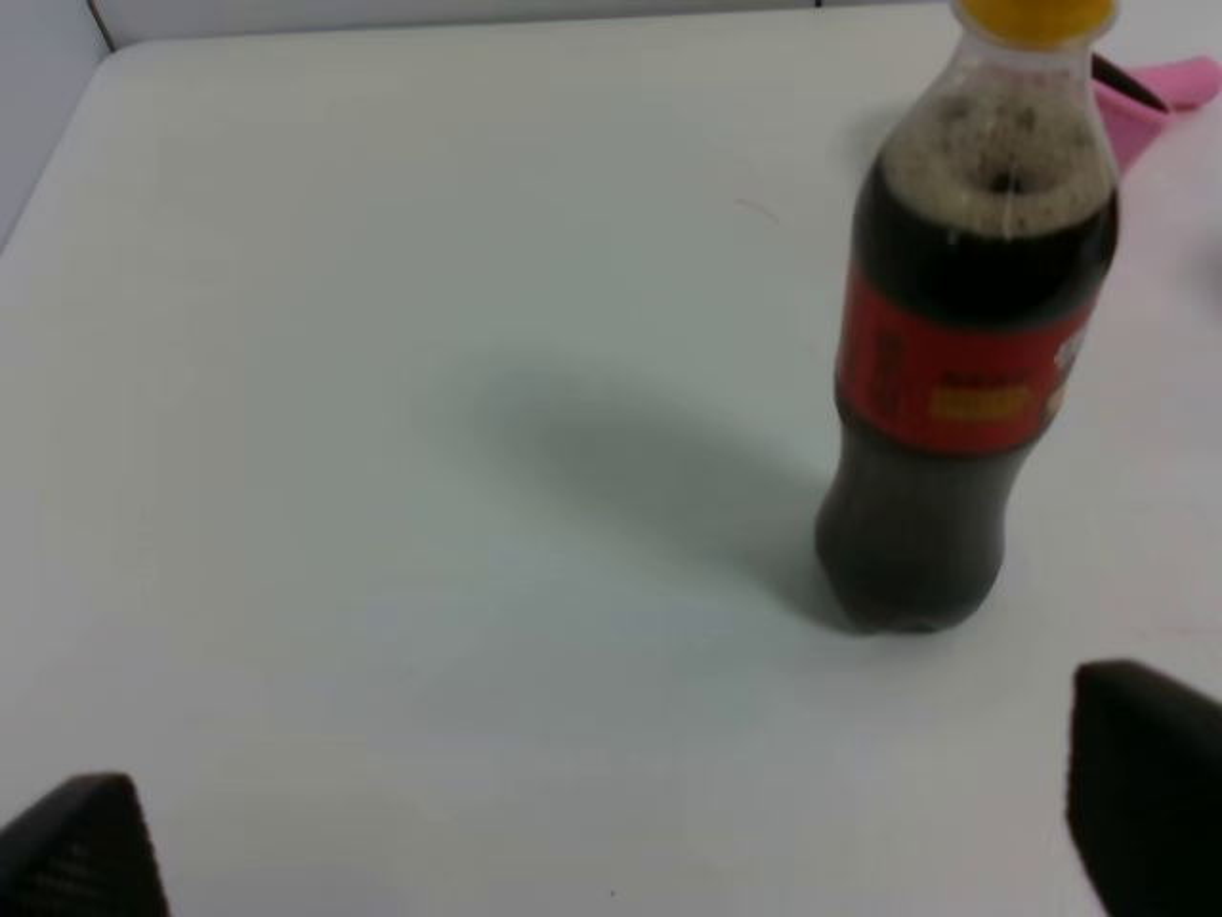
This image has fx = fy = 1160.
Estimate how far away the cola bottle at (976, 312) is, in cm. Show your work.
True size ≈ 5.7 cm
Endpoints: (845, 296), (1084, 326)
Apparent size = √((1084 - 845)² + (326 - 296)²) = 241 px
Depth = focal length × true size / apparent size = 1160 × 5.7 / 241 = 27.4 cm
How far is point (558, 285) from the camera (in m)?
0.513
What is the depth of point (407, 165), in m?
0.577
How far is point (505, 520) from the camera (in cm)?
42.8
